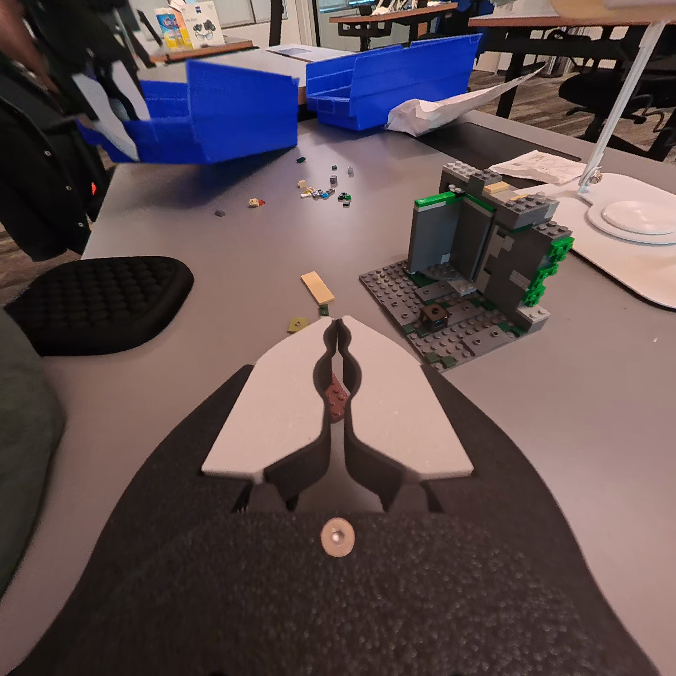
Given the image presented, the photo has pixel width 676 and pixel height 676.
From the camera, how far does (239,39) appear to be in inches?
86.66

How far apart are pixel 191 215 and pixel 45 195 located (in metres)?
0.95

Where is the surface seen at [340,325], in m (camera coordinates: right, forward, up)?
(0.001, 0.122, 0.006)

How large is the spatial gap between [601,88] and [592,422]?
2.29 metres

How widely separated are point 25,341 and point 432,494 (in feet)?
1.03

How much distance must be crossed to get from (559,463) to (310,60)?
1.31 metres

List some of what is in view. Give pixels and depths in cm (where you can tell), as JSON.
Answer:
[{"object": "tan tile", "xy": [317, 288], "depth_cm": 27.6}, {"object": "olive plate", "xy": [298, 324]}, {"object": "brown plate", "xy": [335, 398]}]

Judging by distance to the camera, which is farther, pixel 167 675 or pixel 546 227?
pixel 546 227

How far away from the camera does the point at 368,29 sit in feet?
8.60

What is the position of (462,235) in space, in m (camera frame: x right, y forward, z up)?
(0.106, 0.242, 0.088)

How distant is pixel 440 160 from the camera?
455 millimetres

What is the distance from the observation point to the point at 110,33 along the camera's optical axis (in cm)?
33.2

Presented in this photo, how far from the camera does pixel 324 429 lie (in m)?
0.07

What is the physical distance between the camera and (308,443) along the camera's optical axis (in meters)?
0.07

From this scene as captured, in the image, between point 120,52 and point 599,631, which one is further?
point 120,52

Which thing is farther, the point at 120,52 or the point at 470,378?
the point at 120,52

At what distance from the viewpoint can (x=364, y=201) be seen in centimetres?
39.1

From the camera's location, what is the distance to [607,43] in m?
1.25
